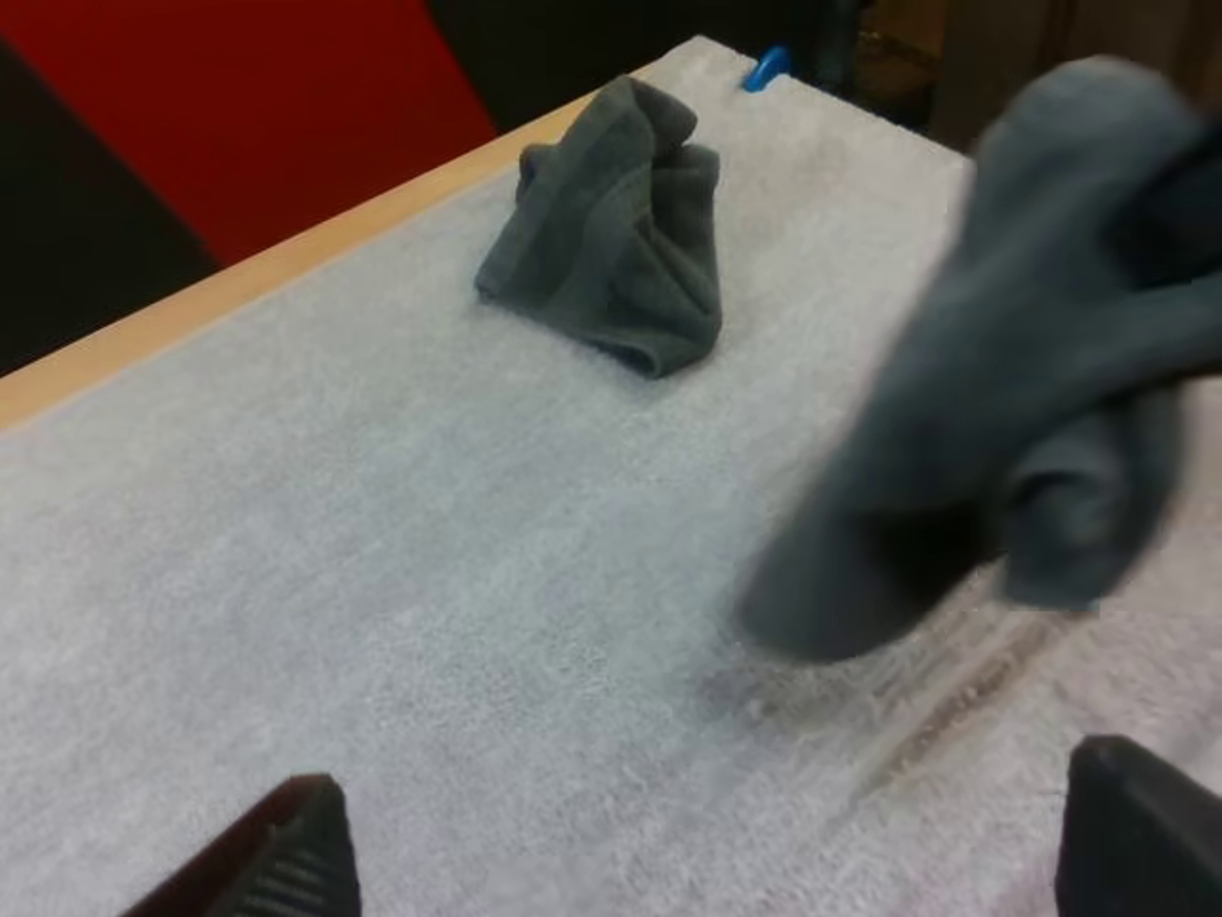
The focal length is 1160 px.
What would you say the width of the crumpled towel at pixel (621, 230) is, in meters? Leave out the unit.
0.111
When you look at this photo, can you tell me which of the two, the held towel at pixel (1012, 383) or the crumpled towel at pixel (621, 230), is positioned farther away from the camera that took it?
crumpled towel
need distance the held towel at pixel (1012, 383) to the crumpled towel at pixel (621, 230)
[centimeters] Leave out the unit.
33.7
